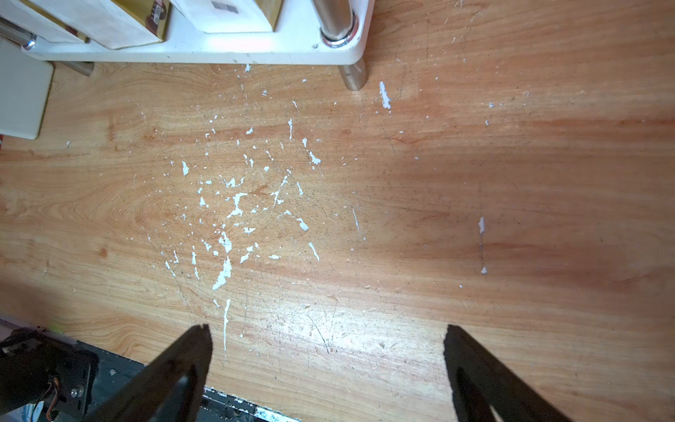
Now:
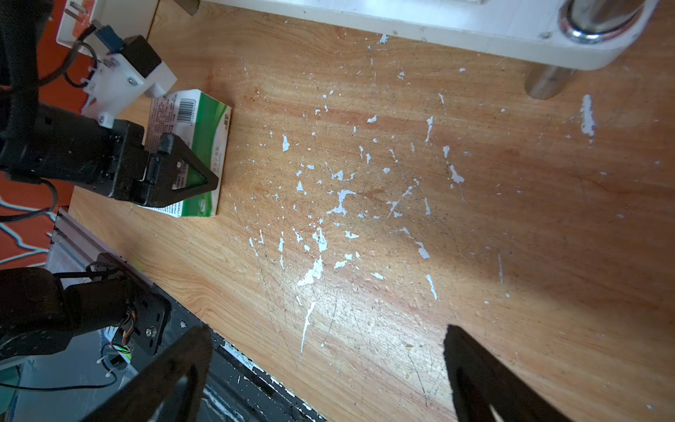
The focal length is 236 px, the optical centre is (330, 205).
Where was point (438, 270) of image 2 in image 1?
[316, 236]
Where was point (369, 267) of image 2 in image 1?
[267, 251]
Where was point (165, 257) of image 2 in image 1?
[86, 309]
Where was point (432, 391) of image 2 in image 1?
[330, 338]
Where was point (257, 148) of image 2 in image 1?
[162, 178]
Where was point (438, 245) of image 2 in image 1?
[312, 216]
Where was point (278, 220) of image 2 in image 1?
[188, 237]
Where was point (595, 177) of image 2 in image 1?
[397, 136]
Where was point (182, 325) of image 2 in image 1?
[112, 372]
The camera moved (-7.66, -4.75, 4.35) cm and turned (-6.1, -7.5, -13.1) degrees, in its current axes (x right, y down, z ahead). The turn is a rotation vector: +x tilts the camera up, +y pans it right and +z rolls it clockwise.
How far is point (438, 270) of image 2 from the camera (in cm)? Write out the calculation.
Match in image 1: (316, 236)
Lens distortion: small
Corrected for the turn = (316, 236) rotated by (6.1, 7.5, 13.1) degrees = (343, 210)
Parallax in x = 343 - 438 = -95 px
Pixels from centre = 343 - 330 = 13 px
Depth = (focal length * move right - pixels from centre * move ahead) / parallax = (236 * (-7.66) - 13 * 4.35) / (-95) = (-1807.76 - 56.55) / (-95) = -1864.31 / (-95) = 19.6 cm
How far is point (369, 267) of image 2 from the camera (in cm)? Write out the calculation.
Match in image 1: (267, 251)
Lens distortion: small
Corrected for the turn = (267, 251) rotated by (6.1, 7.5, 13.1) degrees = (294, 213)
Parallax in x = 294 - 369 = -75 px
Pixels from centre = 294 - 330 = -36 px
Depth = (focal length * move right - pixels from centre * move ahead) / parallax = (236 * (-7.66) - (-36) * 4.35) / (-75) = (-1807.76 - (-156.6)) / (-75) = -1651.16 / (-75) = 22.0 cm
